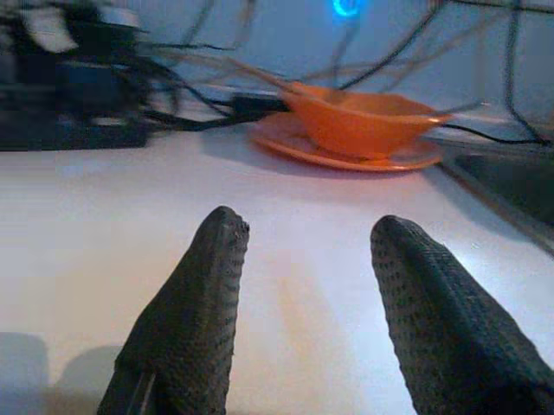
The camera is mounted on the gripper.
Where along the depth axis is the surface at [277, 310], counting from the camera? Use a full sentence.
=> The estimated depth of the surface at [277, 310] from the camera is 18.2 cm.
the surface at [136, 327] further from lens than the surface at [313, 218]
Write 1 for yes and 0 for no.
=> 0
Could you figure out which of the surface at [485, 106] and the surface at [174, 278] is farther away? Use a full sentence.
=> For the surface at [485, 106] versus the surface at [174, 278], the deeper object is the surface at [485, 106].
